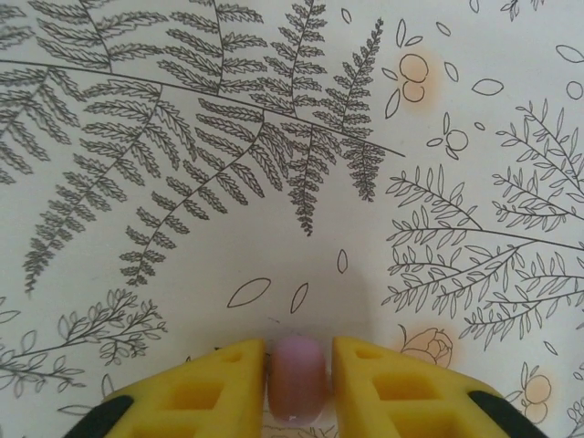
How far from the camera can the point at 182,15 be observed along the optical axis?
0.09 metres

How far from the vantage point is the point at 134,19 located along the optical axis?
84 millimetres

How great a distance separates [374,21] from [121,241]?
88 mm

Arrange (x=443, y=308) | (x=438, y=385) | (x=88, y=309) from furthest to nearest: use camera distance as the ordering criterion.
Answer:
(x=443, y=308), (x=88, y=309), (x=438, y=385)

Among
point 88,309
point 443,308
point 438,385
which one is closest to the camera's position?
point 438,385

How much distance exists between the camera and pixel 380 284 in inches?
3.98

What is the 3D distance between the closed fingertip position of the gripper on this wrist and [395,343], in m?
0.03

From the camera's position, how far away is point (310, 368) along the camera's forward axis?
0.09 m

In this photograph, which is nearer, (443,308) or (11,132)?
(11,132)

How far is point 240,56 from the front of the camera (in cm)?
8.9

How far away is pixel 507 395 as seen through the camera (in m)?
0.11

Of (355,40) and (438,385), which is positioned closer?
(438,385)

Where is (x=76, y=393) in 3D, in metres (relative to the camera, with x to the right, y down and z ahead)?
(-0.053, 0.042, 0.085)

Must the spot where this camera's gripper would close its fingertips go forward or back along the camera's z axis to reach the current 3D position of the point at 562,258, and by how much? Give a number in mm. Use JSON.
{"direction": "forward", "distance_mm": 21}

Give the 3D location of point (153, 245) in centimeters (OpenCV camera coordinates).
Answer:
(-3.5, 0.6, 8.7)

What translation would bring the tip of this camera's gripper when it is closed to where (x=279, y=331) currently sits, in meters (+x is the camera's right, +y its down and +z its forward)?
(-0.005, -0.005, 0.002)

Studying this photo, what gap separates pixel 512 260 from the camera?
0.11m

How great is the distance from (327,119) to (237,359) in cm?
6.4

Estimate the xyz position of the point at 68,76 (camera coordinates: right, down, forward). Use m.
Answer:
(-0.052, -0.033, 0.081)

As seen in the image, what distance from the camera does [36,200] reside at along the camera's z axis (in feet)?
0.27

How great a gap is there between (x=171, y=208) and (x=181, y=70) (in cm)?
3.4

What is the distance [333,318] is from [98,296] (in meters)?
0.06

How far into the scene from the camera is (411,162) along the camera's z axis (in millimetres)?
101

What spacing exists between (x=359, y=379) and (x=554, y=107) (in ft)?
0.34

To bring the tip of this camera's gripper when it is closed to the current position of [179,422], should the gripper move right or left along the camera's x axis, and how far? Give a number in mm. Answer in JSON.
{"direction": "left", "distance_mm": 20}
